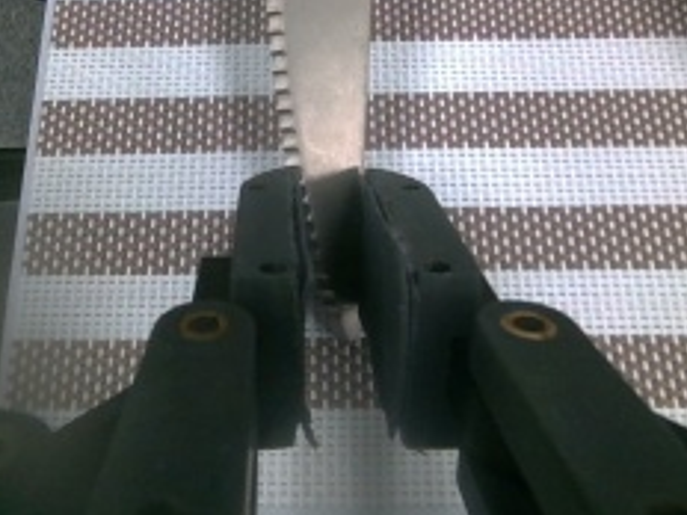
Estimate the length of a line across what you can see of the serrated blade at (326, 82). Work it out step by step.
True size ≈ 1.3 cm
Opposite edges: (276, 82), (365, 82)
Size in pixels = 365 - 276 = 89 px
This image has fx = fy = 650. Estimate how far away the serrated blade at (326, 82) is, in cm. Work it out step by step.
Depth = focal length * true size / size in pixels = 650 * 1.3 / 89 = 9.5 cm
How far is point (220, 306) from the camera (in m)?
0.07
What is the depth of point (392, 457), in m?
0.10
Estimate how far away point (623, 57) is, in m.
0.12
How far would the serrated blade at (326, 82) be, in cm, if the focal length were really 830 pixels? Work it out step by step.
Depth = focal length * true size / size in pixels = 830 * 1.3 / 89 = 12.1 cm
